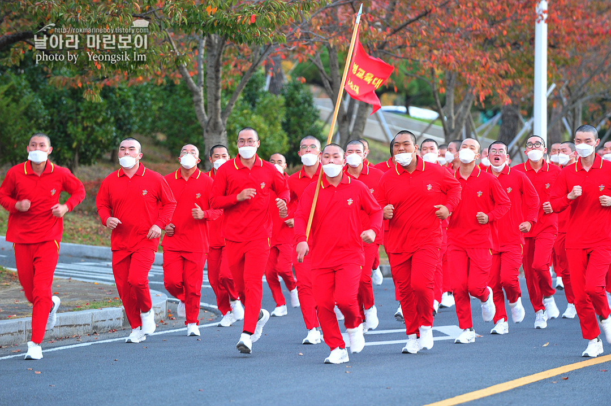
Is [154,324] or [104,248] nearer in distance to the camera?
[154,324]

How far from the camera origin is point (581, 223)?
15430 millimetres

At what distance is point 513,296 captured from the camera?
1870cm

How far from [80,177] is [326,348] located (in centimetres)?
3294

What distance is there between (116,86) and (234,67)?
401 centimetres

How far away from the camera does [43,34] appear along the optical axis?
2405 centimetres

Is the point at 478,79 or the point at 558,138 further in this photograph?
the point at 558,138

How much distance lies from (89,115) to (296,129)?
14.6 metres

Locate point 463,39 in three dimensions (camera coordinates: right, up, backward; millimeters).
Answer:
(3956, 4120, -39000)

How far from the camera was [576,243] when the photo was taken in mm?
15430

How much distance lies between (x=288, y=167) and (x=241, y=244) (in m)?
44.1

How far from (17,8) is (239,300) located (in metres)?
6.44

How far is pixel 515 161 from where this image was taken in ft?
253

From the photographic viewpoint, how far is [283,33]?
99.2ft

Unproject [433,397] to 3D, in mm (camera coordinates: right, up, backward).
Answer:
(936, -1428, -11398)

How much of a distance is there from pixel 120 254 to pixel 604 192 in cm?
530

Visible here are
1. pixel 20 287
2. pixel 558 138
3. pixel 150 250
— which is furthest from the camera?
pixel 558 138

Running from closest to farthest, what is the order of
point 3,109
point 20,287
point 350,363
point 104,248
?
point 350,363 → point 20,287 → point 104,248 → point 3,109

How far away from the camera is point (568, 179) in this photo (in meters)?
15.9

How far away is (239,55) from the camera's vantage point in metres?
38.6

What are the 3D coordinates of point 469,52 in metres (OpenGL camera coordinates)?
(3.79, 3.47, -35.78)

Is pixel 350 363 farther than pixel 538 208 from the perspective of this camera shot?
No

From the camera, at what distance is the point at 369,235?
13.8 m
